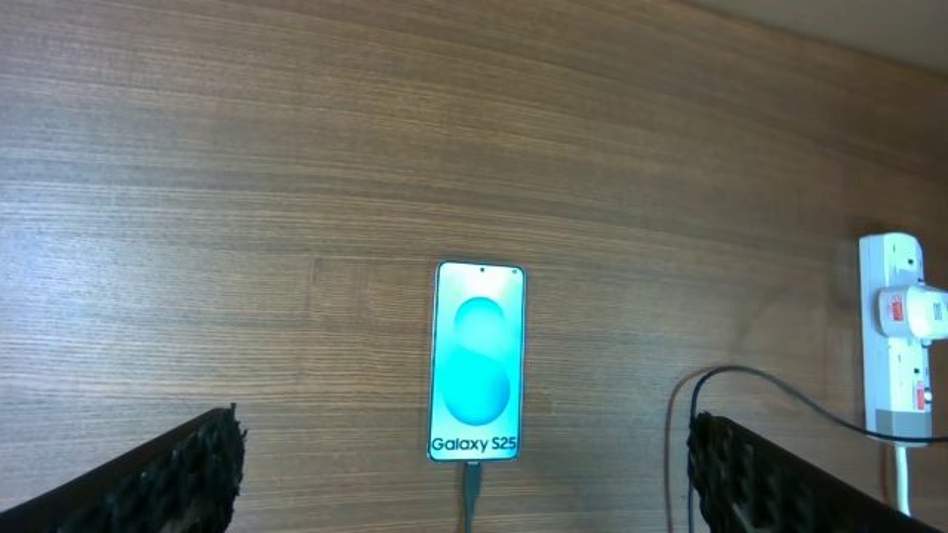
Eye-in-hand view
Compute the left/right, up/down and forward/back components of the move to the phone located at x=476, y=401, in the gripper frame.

0.1 cm to the right, then 17.4 cm down, then 20.5 cm forward.

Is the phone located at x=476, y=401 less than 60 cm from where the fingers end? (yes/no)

Yes.

